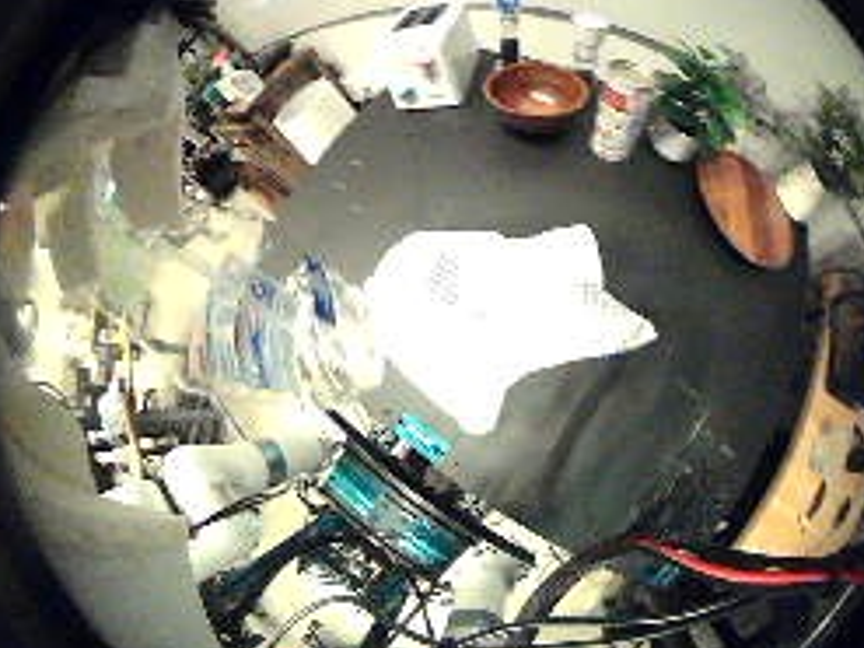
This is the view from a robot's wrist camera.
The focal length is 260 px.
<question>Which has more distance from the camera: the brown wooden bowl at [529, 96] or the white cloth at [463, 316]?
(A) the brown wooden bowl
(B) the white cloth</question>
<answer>(A) the brown wooden bowl</answer>
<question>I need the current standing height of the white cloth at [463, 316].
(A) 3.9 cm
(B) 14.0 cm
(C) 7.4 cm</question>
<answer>(C) 7.4 cm</answer>
